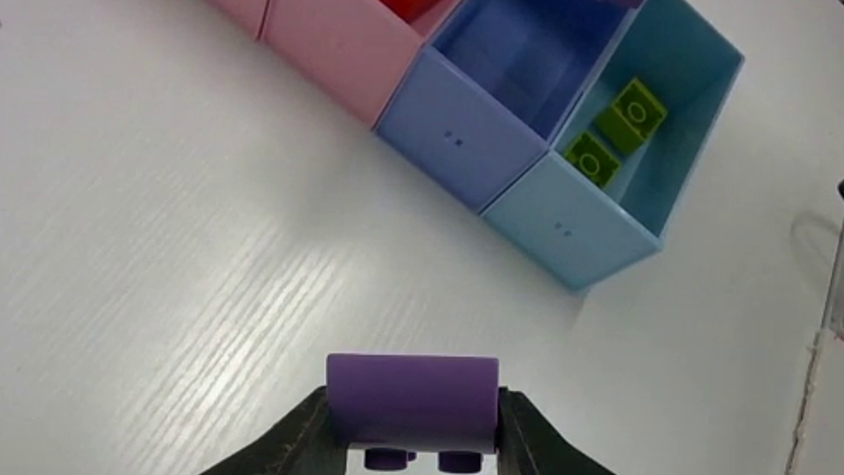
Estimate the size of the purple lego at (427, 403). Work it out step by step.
True size ≈ 3.3 cm
Endpoints: (327, 401), (495, 405)
Apparent size = √((495 - 327)² + (405 - 401)²) = 168 px
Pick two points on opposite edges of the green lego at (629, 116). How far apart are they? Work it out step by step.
True size ≈ 3.3 cm
Endpoints: (614, 101), (649, 136)
Apparent size = √((649 - 614)² + (136 - 101)²) = 49 px
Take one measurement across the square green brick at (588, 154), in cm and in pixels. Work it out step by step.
True size ≈ 3.2 cm
Endpoints: (574, 140), (612, 178)
Apparent size = √((612 - 574)² + (178 - 140)²) = 54 px
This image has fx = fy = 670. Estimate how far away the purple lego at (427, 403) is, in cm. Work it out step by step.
Distance from the camera = focal length × true size / apparent size = 670 × 3.3 / 168 = 13.2 cm
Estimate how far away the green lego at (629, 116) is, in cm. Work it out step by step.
Distance from the camera = focal length × true size / apparent size = 670 × 3.3 / 49 = 45.1 cm
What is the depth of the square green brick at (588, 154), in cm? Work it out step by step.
Distance from the camera = focal length × true size / apparent size = 670 × 3.2 / 54 = 39.7 cm
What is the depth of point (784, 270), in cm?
47.5
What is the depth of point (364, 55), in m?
0.323
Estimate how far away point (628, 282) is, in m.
0.410
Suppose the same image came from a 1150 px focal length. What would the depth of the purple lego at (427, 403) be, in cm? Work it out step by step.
Distance from the camera = focal length × true size / apparent size = 1150 × 3.3 / 168 = 22.6 cm
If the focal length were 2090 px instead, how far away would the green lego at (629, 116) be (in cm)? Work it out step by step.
Distance from the camera = focal length × true size / apparent size = 2090 × 3.3 / 49 = 140.8 cm
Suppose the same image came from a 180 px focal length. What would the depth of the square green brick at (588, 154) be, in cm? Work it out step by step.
Distance from the camera = focal length × true size / apparent size = 180 × 3.2 / 54 = 10.7 cm
